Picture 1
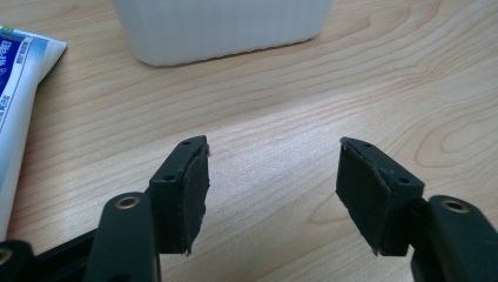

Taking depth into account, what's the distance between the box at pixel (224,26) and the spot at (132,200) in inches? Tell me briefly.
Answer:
It's about 4.9 inches.
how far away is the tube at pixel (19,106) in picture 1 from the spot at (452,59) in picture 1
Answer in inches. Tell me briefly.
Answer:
I get 11.4 inches.
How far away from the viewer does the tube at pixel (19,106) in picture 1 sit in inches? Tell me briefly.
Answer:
I'd estimate 4.6 inches.
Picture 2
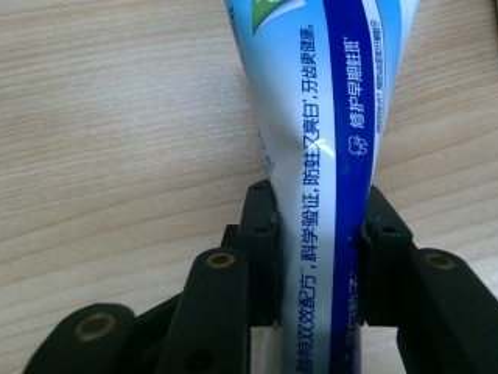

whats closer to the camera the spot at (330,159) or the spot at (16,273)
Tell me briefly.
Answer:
It looks like the spot at (330,159) is nearer.
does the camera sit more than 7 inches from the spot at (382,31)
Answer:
no
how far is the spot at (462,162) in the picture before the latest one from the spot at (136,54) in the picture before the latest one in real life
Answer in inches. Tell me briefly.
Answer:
Roughly 8.2 inches.
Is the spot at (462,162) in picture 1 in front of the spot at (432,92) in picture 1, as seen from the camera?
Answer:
yes
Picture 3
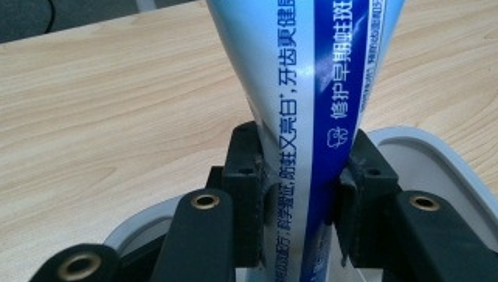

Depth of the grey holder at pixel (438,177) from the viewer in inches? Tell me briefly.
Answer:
Somewhere near 5.8 inches.
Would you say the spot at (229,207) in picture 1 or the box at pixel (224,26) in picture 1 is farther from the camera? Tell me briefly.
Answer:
Probably the box at pixel (224,26) in picture 1.
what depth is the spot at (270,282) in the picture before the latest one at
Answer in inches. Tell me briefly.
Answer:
Estimated at 3.1 inches.
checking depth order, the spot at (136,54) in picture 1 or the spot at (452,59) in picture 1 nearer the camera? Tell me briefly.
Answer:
It looks like the spot at (136,54) in picture 1 is nearer.
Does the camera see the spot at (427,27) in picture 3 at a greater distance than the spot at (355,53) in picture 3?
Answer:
yes
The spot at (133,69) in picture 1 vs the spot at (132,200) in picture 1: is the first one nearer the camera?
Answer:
no
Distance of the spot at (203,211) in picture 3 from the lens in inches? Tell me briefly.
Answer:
It's about 2.7 inches away.
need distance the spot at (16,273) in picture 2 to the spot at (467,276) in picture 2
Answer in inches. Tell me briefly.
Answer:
Approximately 5.7 inches.
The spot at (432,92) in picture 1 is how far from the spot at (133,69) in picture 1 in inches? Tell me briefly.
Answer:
Around 8.2 inches, point to point.
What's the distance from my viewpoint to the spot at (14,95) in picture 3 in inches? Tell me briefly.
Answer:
11.5 inches or so.
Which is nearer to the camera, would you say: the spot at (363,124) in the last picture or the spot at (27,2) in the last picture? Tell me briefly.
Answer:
The spot at (363,124) in the last picture is the nearer one.
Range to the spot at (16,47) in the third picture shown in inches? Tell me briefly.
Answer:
Roughly 12.7 inches.
